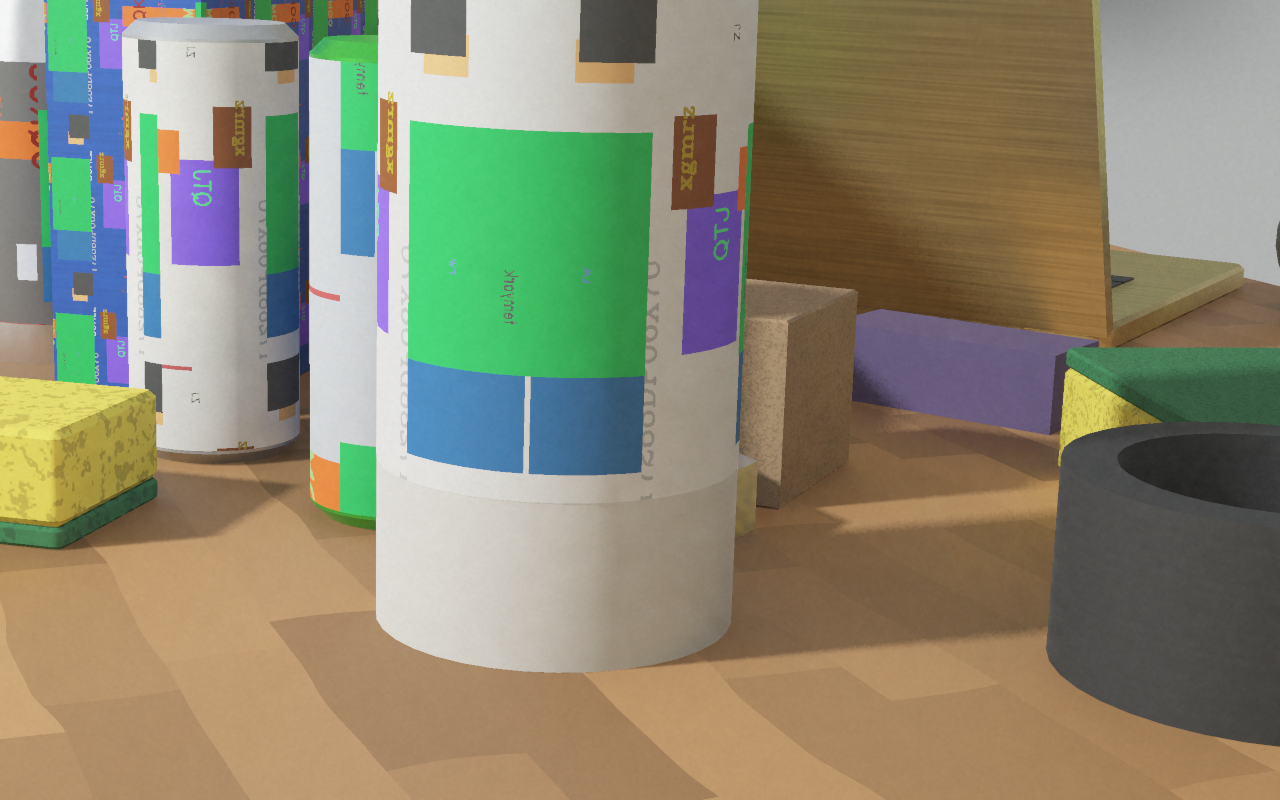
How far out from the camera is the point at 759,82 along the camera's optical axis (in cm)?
88.7

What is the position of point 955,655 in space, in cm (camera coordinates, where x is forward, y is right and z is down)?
(50.1, 7.5, 6.1)

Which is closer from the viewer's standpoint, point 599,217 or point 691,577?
point 599,217

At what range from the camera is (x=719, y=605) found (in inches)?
19.84

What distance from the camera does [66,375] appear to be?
28.00 inches

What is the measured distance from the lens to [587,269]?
1.510ft

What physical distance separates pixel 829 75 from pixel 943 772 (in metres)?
0.49

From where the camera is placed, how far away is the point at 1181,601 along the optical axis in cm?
45.4

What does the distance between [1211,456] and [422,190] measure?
208 mm

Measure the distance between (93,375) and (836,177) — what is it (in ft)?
1.10

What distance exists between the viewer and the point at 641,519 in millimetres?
478

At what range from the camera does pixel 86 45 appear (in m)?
0.69

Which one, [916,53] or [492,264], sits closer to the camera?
[492,264]

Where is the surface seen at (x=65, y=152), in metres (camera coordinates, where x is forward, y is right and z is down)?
(0.694, -0.189, -0.082)

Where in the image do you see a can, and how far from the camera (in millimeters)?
(213, 233), 633 millimeters

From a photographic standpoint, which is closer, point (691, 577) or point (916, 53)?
point (691, 577)

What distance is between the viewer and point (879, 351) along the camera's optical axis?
0.76 meters

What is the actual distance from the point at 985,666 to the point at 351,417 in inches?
7.48
